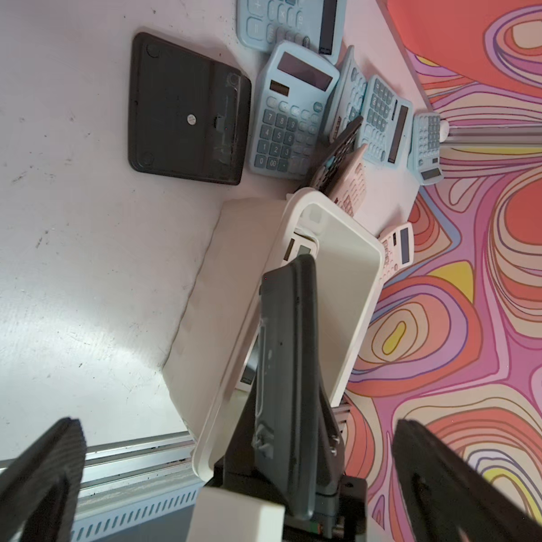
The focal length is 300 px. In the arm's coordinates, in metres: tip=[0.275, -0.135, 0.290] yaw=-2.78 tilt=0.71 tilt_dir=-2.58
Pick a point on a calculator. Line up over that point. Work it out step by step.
Calculator: pixel (295, 83)
Spot straight below the gripper: (69, 246)
Offset right in the image ~ 0.278 m
Offset up in the image ~ 0.159 m
Image right, in the arm's axes = (cos(yaw), sin(yaw)) = (cos(-2.78), sin(-2.78)) = (-0.935, -0.354)
Image up, in the arm's axes = (-sin(yaw), cos(yaw)) = (0.354, -0.935)
Move = offset right * image right + offset up * image up = 0.278 * (-0.935, -0.354) + 0.159 * (0.354, -0.935) = (-0.204, -0.247) m
Goal = tip + move = (0.275, -0.135) + (-0.204, -0.247) = (0.071, -0.382) m
Length of the move = sqrt((-0.204)**2 + (-0.247)**2) = 0.320 m
Lined up before the move (within 0.02 m)? 0.320 >= 0.02, so no
